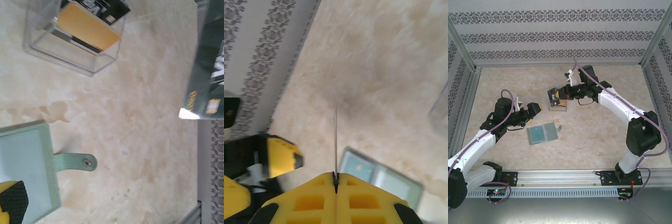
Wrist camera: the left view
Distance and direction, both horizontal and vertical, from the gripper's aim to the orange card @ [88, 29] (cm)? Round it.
left by 5 centimetres; up by 5 centimetres
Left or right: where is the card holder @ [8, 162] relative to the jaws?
left
